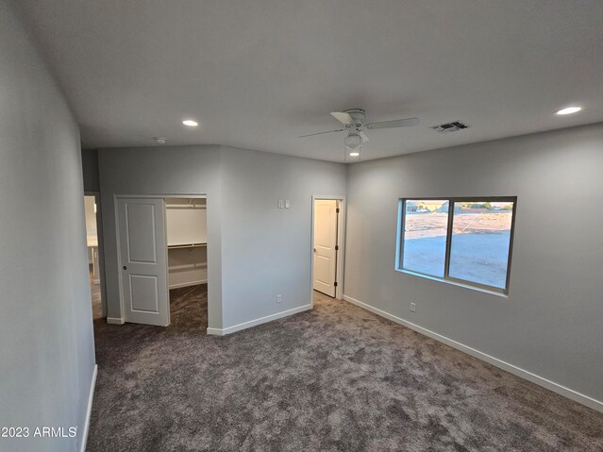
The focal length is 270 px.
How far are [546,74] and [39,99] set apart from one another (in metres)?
2.81

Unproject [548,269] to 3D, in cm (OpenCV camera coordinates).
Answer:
(255, 45, 273)

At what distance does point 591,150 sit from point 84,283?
4.93 m

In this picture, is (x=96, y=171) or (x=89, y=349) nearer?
(x=89, y=349)

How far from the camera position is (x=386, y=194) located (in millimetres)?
4318

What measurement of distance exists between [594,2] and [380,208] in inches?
135

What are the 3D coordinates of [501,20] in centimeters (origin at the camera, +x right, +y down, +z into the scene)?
(87, -89, 115)

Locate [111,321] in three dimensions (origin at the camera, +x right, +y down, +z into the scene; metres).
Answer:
(-2.85, 1.43, 4.01)

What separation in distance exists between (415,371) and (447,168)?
2.55 meters

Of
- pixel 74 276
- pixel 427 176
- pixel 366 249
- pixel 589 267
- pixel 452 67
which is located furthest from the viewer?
pixel 366 249

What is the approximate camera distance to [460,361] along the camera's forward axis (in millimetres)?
3201

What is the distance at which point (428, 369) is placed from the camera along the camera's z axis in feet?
9.95

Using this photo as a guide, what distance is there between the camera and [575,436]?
2176mm

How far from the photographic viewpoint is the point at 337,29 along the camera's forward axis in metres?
1.24

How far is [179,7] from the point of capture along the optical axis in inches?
43.7

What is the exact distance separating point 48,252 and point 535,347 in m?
4.26

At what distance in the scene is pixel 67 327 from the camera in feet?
5.71

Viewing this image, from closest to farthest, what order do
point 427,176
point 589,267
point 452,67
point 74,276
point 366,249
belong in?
point 452,67, point 74,276, point 589,267, point 427,176, point 366,249

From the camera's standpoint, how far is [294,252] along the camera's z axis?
14.5 feet

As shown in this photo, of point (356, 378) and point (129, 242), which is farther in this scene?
point (129, 242)

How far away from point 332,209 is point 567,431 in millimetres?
3911

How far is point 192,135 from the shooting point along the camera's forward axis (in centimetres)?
305

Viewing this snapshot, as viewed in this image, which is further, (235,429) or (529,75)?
(235,429)
